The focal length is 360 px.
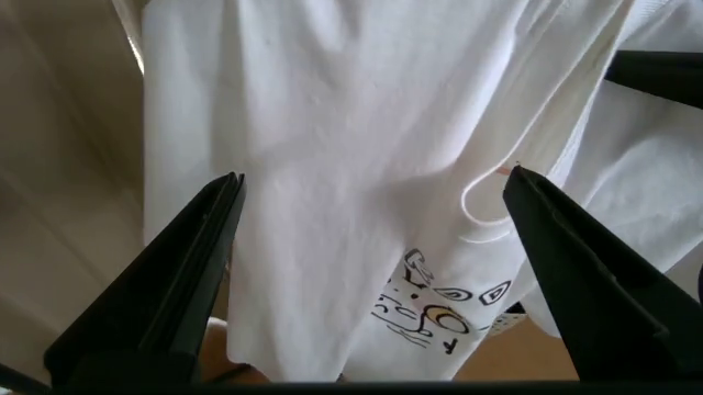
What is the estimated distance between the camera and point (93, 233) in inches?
27.62

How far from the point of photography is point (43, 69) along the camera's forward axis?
0.47 metres

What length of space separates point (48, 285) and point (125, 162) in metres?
0.36

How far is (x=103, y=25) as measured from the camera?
0.47 m

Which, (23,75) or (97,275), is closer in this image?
(23,75)

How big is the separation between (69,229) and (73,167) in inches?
6.09

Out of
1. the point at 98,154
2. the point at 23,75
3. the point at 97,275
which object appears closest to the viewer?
the point at 23,75

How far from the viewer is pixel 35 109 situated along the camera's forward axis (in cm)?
50.2

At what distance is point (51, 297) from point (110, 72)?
1.841 ft

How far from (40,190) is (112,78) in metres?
0.24

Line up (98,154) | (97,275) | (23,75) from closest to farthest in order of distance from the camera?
(23,75) < (98,154) < (97,275)

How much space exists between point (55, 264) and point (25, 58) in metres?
0.44

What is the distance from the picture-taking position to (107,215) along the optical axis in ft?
2.25

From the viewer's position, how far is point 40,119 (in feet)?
1.69

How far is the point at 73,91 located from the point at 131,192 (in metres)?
0.22

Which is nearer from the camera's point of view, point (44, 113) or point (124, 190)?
point (44, 113)

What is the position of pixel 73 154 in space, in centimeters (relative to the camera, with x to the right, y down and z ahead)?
(-44.4, -6.3, 57.3)

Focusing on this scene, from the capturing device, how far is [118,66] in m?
0.52

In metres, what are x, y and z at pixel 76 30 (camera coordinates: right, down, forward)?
(-0.355, -0.213, 0.464)

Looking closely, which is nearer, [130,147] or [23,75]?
[23,75]

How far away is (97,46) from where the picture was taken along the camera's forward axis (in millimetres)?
488

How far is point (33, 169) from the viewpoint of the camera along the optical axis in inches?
21.99

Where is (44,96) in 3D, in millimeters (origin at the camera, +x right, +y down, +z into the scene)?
(-425, -136, 496)
